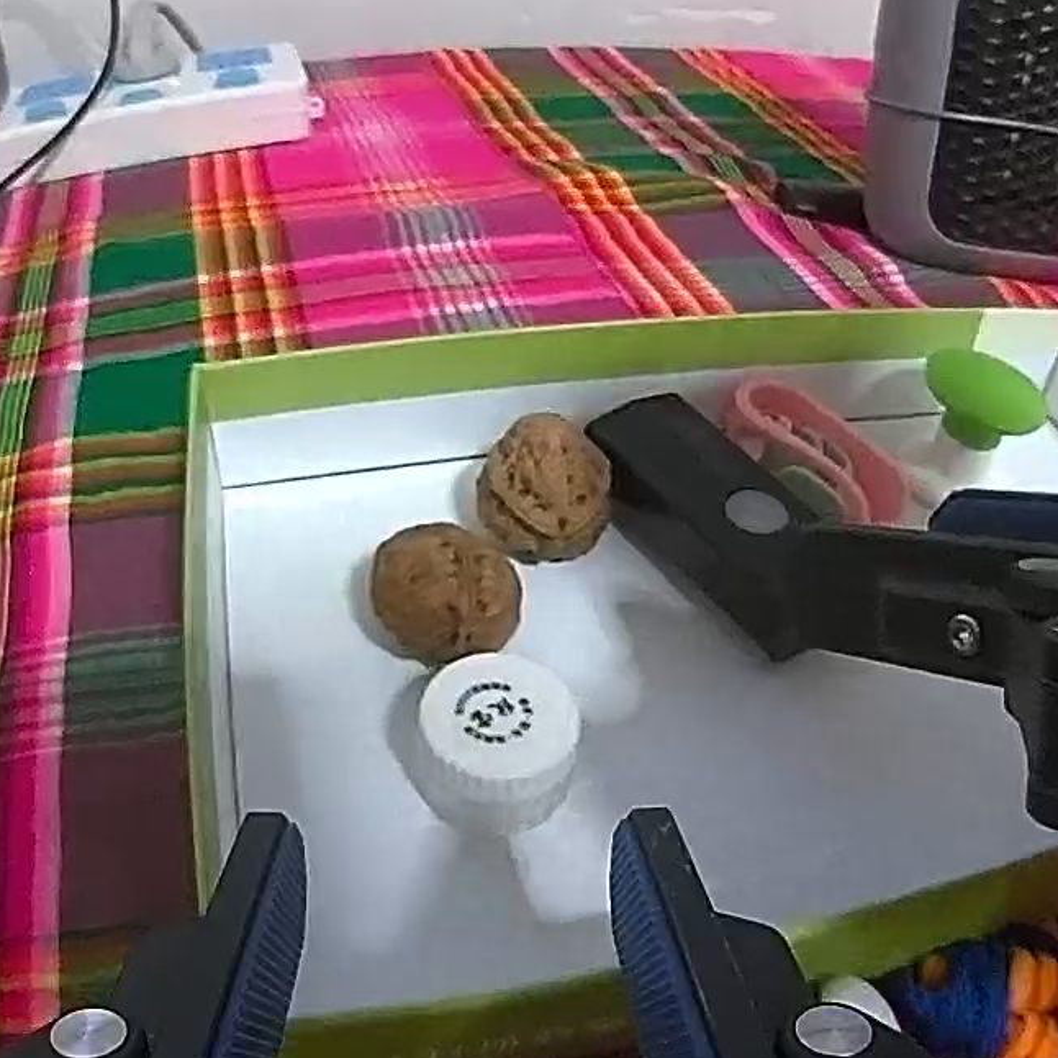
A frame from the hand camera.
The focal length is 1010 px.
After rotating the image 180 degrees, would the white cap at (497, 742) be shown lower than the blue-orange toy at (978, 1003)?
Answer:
yes
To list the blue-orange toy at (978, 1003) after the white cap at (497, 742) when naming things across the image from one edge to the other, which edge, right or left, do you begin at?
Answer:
left
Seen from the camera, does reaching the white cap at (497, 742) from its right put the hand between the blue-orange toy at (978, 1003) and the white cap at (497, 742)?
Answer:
yes
